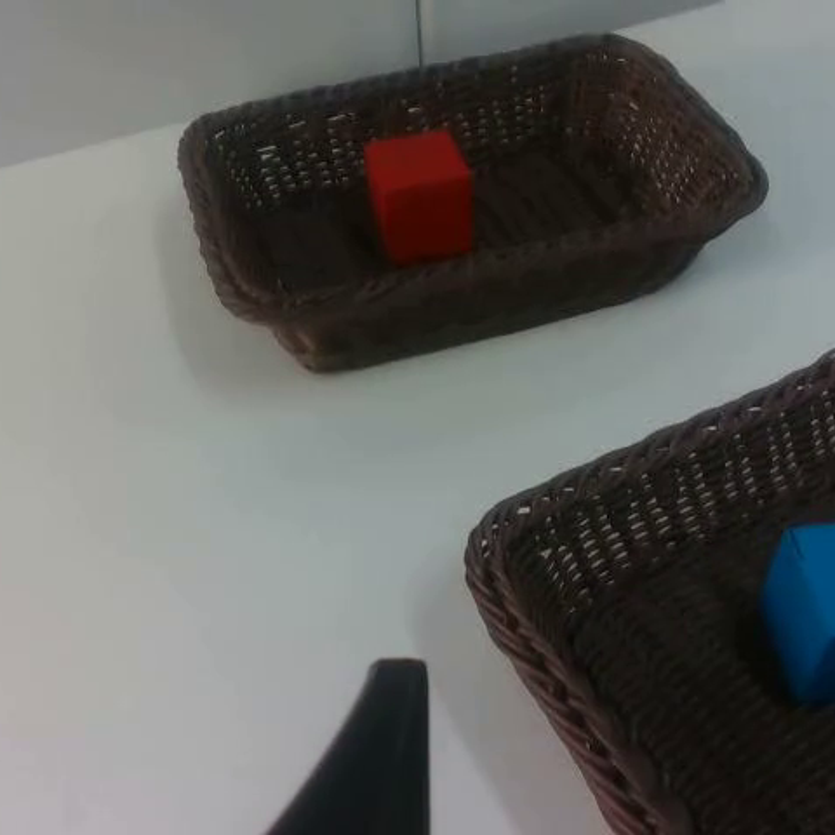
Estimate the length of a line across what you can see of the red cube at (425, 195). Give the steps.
Actual size ≈ 5.3 cm
Endpoints: (373, 205), (471, 188)
Apparent size = √((471 - 373)² + (205 - 188)²) = 99 px
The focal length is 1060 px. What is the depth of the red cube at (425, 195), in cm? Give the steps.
Depth = focal length × actual size / apparent size = 1060 × 5.3 / 99 = 56.7 cm
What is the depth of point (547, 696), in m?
0.375
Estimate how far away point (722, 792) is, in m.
0.403
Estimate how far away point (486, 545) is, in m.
0.418
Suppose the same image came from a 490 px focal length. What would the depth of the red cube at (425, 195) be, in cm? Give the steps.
Depth = focal length × actual size / apparent size = 490 × 5.3 / 99 = 26.2 cm
